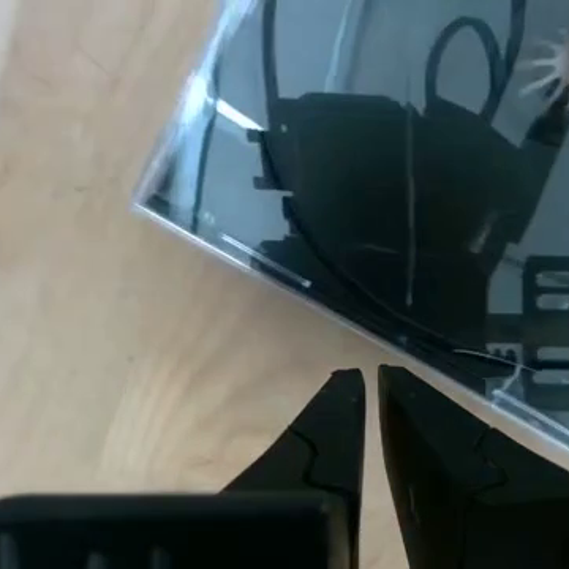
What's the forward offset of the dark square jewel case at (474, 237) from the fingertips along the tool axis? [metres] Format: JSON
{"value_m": 0.014}

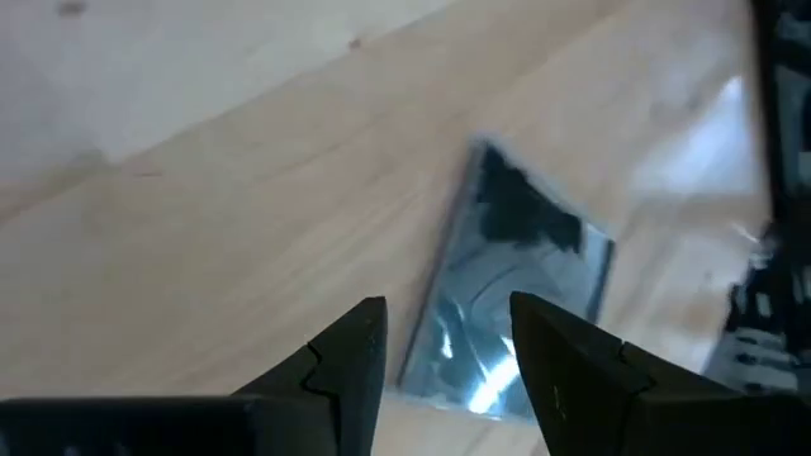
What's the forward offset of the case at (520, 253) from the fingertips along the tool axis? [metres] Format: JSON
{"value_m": 0.105}

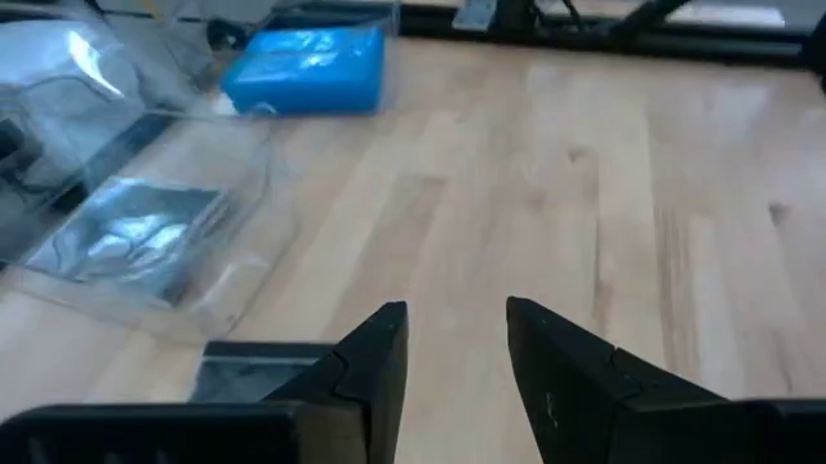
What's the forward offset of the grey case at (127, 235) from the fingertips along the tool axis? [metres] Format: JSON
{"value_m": 0.262}

